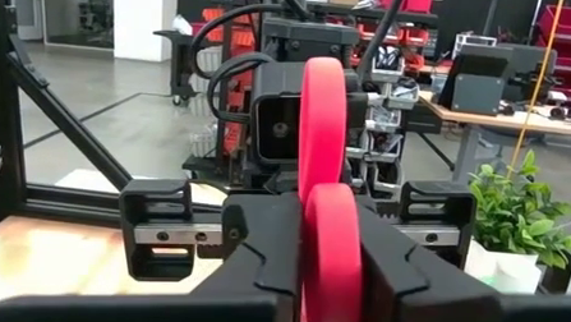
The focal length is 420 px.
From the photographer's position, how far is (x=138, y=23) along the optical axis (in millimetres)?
5113

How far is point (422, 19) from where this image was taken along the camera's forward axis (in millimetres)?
1986

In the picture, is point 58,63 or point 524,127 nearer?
point 524,127

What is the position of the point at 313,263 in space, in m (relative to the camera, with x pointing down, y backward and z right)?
(0.019, -0.079, 0.005)

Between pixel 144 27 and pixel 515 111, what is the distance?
175.62 inches

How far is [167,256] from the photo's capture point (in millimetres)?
233

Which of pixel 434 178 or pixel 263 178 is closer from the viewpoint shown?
pixel 263 178

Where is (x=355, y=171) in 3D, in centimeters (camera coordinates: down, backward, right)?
(5.6, -225.8, 37.7)

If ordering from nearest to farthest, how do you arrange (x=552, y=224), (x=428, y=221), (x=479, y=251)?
1. (x=428, y=221)
2. (x=552, y=224)
3. (x=479, y=251)

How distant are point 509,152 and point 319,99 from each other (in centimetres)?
402.3

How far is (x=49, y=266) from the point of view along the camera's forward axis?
0.501m

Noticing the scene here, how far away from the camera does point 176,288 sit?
494 mm

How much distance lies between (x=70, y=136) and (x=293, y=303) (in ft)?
1.906

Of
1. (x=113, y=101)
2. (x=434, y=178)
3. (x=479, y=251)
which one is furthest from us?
(x=113, y=101)

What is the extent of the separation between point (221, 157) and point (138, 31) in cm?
336.3

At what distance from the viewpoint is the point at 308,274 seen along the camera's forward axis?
0.081m

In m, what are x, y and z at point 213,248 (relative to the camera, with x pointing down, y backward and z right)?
(0.047, -0.225, -0.039)

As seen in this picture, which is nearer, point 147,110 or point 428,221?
point 428,221

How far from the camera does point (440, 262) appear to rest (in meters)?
0.069

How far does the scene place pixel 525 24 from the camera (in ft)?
14.840

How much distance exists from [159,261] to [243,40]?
240.1 centimetres

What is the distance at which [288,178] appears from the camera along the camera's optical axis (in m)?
0.224

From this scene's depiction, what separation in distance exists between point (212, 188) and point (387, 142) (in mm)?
1631
